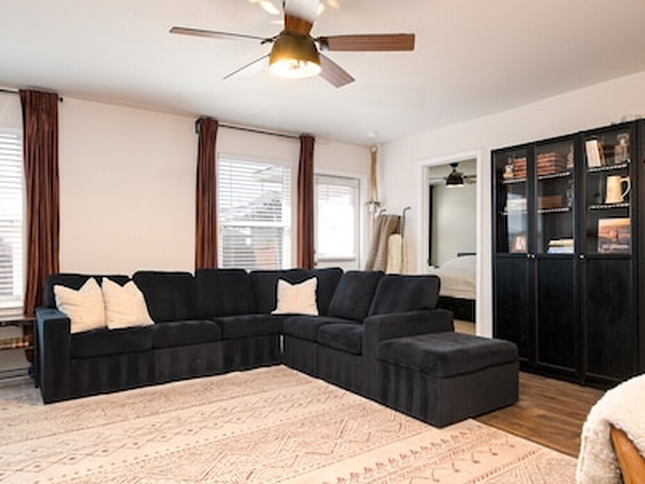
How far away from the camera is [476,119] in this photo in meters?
5.41

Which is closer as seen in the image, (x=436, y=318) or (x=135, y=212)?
(x=436, y=318)

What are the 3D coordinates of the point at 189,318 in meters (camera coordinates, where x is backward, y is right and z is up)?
(-4.81, -1.33, -0.77)

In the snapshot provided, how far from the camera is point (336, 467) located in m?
2.59

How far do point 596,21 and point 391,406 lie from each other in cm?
297

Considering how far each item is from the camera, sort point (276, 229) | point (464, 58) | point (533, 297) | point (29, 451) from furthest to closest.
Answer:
point (276, 229) → point (533, 297) → point (464, 58) → point (29, 451)

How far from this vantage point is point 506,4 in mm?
2882

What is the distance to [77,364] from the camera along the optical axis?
380 cm

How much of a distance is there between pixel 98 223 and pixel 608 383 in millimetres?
4919

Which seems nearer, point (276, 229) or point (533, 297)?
point (533, 297)

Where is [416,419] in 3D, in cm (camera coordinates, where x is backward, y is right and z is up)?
(-326, 65, -122)

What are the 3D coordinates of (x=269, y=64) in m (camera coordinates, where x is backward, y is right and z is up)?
(-2.81, -0.31, 1.03)

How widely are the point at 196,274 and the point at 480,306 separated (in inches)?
123

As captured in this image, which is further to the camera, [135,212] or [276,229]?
[276,229]

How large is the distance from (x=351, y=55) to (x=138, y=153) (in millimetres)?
2635

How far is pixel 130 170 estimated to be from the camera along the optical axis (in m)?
5.03

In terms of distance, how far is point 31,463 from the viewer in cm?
266

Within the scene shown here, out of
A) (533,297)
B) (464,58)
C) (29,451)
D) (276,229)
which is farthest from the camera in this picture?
(276,229)

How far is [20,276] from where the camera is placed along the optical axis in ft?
14.8

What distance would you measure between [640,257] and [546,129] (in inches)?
63.4

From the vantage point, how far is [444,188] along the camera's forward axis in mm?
9051

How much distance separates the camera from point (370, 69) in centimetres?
396

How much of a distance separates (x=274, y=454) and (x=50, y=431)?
1.54m
